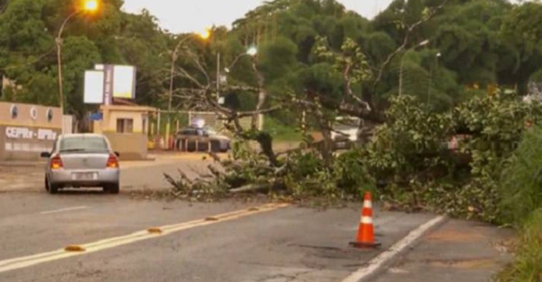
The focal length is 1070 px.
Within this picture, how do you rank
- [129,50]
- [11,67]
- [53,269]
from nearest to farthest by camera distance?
[53,269] → [11,67] → [129,50]

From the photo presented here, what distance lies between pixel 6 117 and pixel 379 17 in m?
22.6

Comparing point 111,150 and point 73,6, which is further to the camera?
point 73,6

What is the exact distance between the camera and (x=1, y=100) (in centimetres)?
6250

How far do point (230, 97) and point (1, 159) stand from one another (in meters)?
15.3

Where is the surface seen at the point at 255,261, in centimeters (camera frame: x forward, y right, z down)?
(1296, -19, 145)

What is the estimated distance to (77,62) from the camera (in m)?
65.7

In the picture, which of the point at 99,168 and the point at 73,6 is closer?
the point at 99,168

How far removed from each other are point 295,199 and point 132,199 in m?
3.65

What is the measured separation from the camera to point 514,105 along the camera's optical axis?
21956 millimetres

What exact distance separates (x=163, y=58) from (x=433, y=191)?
52.3 metres

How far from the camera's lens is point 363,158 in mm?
24472

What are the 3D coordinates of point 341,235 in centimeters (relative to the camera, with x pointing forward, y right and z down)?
(1655, 108, 146)

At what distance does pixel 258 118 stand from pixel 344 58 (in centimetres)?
311

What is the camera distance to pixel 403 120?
937 inches

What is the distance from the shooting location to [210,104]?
25.8 meters

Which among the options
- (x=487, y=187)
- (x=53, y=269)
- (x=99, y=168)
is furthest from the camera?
(x=99, y=168)

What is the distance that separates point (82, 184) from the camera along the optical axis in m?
25.9

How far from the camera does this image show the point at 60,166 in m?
25.7

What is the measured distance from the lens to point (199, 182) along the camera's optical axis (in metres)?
25.2

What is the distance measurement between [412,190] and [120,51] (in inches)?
2159

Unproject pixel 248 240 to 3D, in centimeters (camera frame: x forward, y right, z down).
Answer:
(1553, -32, 143)
